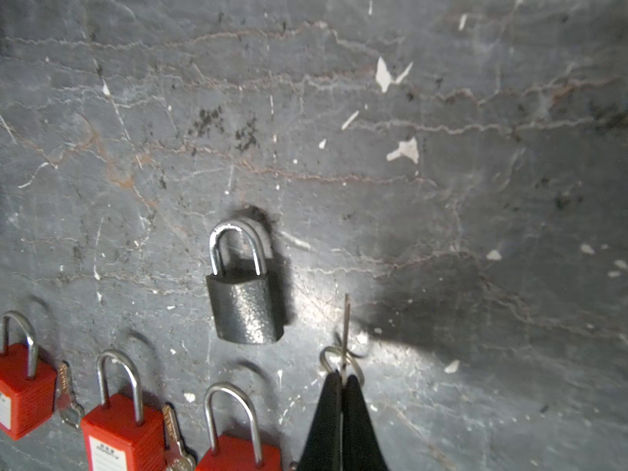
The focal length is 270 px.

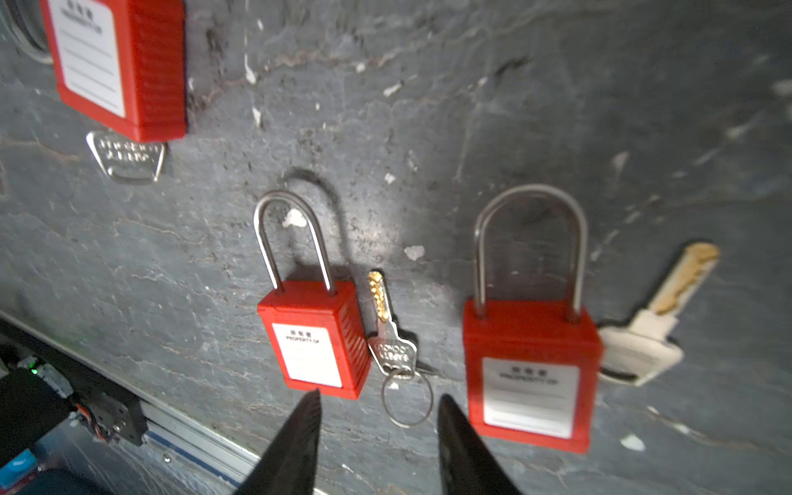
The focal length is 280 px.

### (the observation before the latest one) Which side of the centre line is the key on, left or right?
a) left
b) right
a) left

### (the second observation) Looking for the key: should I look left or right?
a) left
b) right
b) right

